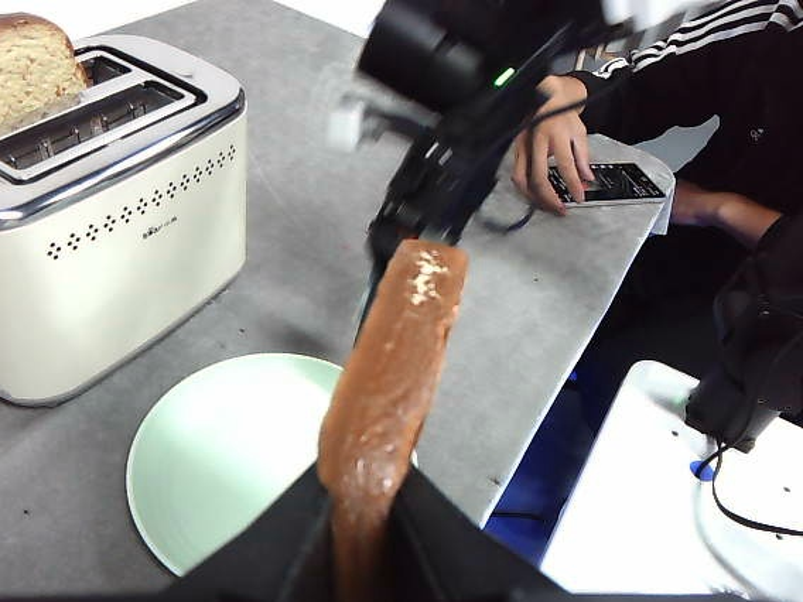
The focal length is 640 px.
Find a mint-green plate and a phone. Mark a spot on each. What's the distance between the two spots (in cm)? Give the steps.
Mint-green plate: at (229, 437), depth ~ 46.9 cm
Phone: at (622, 184), depth ~ 82.0 cm
Gap across the image ~ 50.7 cm
Depth gap = 82.0 - 46.9 = 35.1 cm
Straight-line distance = sqrt(gap across the image**2 + depth gap**2) = sqrt(50.7**2 + 35.1**2) = 61.7 cm
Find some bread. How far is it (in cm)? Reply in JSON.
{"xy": [3, 69], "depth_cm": 41.1}
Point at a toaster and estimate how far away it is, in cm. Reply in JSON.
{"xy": [65, 239], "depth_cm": 38.6}
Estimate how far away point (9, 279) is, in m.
0.379
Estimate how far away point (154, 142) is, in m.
0.414
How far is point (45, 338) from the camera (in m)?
0.424
